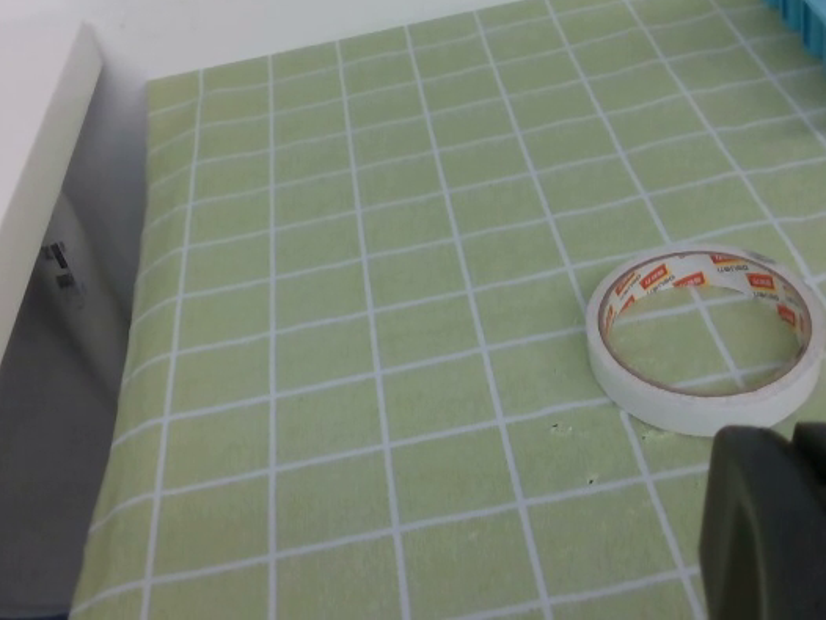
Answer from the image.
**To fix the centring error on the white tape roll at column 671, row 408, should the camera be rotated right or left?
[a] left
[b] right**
[b] right

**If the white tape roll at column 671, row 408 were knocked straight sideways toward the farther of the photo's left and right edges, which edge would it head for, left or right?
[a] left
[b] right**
[a] left

